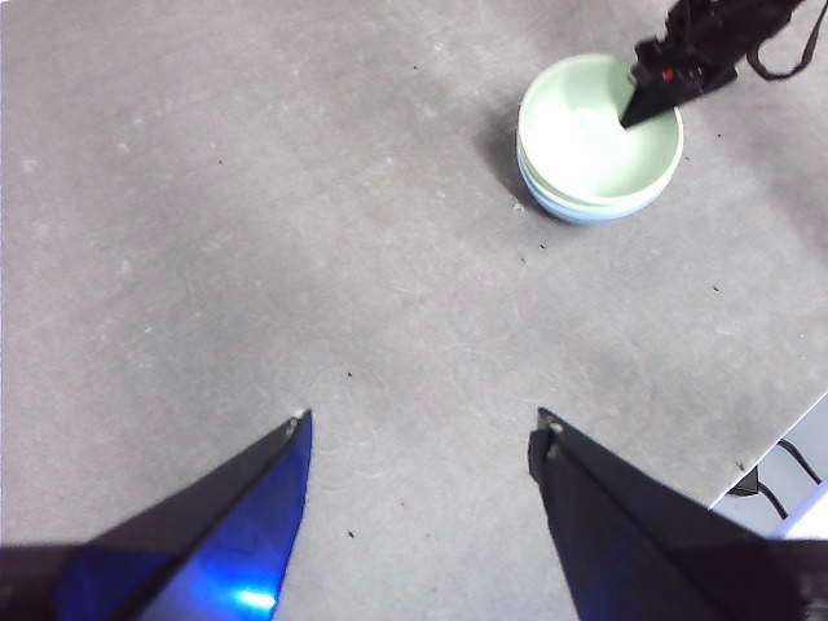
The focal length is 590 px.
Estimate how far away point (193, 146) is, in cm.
55.5
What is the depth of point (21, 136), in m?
0.542
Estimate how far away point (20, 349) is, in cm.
46.4
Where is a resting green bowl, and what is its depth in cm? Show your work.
Location: (599, 162)
Opposite edges: (527, 93), (672, 173)
Span in pixels = sqrt((672 - 527)^2 + (173 - 93)^2) = 166 px
Physical span ≈ 14.2 cm
Depth = focal length * physical span / span in pixels = 590 * 14.2 / 166 = 50.5 cm
